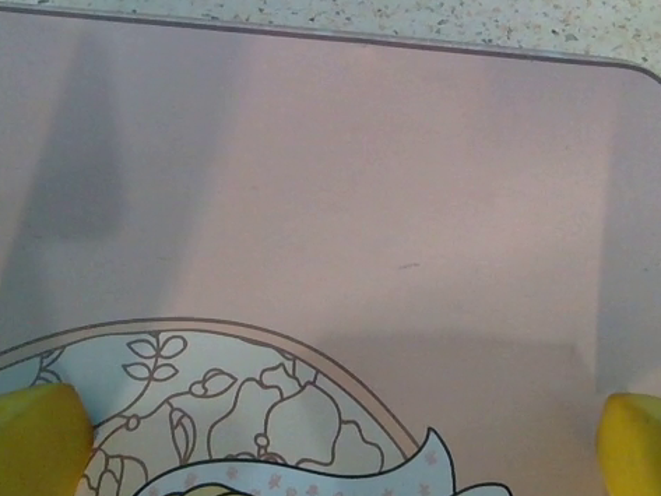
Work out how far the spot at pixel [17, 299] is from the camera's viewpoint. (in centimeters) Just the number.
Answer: 18.2
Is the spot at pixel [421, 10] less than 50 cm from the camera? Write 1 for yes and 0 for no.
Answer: 1
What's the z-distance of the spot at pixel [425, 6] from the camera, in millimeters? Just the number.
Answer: 227
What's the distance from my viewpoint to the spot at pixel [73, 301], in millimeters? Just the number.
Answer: 183
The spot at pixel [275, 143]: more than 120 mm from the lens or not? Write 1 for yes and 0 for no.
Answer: 1
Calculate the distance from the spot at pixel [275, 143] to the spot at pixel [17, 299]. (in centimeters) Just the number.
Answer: 10.5
